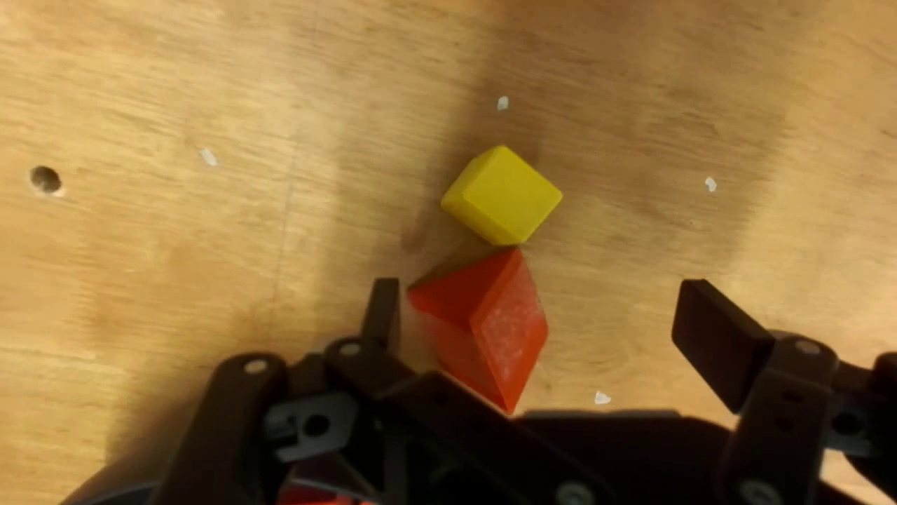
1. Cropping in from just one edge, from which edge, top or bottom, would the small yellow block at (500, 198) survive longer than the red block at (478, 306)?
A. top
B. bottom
B. bottom
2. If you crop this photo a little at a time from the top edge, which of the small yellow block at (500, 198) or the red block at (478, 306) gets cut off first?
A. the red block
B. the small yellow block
B. the small yellow block
